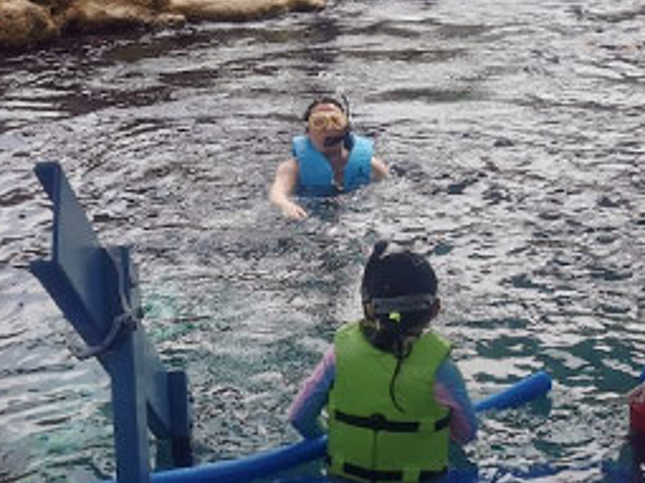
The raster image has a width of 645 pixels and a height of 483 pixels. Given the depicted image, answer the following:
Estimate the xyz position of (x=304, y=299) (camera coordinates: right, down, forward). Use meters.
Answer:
(-0.08, 0.28, 6.37)

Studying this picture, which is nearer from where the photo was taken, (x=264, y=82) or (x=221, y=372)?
(x=221, y=372)

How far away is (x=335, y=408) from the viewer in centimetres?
392

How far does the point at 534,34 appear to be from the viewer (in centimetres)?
1457

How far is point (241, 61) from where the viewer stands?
1310cm

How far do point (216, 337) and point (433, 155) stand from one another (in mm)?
3665

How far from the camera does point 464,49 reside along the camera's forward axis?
538 inches

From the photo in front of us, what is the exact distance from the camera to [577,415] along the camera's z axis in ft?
16.1

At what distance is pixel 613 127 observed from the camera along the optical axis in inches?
389

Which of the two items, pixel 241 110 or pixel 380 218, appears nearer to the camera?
pixel 380 218

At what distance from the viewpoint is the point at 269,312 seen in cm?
621

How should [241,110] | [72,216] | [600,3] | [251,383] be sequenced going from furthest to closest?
[600,3] → [241,110] → [251,383] → [72,216]

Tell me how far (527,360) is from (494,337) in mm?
292

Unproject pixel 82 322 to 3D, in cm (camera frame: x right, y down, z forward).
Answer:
(-49, 17, 272)

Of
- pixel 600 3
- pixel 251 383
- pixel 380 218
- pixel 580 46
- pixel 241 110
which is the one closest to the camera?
pixel 251 383

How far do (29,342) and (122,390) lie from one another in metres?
3.14

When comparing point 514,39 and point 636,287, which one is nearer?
point 636,287

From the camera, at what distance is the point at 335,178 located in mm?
7864

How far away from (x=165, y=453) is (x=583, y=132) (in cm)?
592

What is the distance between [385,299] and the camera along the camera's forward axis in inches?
146

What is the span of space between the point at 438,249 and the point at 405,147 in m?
2.49

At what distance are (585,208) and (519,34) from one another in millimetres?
7208

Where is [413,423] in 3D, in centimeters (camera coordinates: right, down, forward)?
(27, 53, 383)
